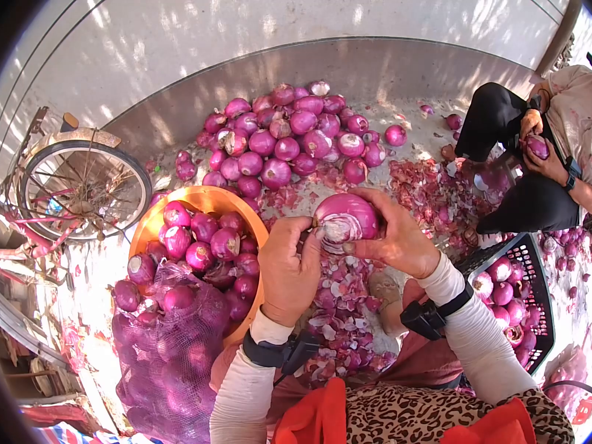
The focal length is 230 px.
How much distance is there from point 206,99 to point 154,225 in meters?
0.525

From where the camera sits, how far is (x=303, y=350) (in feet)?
0.847

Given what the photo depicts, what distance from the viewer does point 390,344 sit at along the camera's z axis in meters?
0.634

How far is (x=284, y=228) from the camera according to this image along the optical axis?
242mm

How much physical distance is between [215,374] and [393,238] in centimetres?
33.7

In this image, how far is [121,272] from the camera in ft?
2.726

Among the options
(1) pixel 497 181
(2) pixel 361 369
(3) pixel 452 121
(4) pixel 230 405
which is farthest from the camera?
(3) pixel 452 121

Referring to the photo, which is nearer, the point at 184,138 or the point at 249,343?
the point at 249,343

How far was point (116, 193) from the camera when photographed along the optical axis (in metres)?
0.920

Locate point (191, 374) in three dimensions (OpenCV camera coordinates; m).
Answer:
(-0.233, 0.325, 0.366)

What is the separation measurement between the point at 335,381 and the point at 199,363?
302 mm

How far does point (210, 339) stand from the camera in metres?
0.454

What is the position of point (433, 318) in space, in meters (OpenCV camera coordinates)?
(0.171, 0.122, 0.228)

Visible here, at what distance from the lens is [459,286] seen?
21.7 centimetres

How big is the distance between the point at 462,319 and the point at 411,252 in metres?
0.133

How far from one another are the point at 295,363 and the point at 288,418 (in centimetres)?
9.3

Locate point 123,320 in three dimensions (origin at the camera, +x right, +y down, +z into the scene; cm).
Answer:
(-46.2, 25.7, 42.6)

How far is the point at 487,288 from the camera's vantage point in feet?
1.484

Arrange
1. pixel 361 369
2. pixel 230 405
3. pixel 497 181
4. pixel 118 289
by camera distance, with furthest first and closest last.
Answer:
pixel 497 181 > pixel 361 369 > pixel 118 289 > pixel 230 405

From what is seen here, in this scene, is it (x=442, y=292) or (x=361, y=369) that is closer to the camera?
(x=442, y=292)

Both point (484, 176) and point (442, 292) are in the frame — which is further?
point (484, 176)

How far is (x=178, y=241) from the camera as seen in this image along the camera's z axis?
563 millimetres

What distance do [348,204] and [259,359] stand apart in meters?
0.213
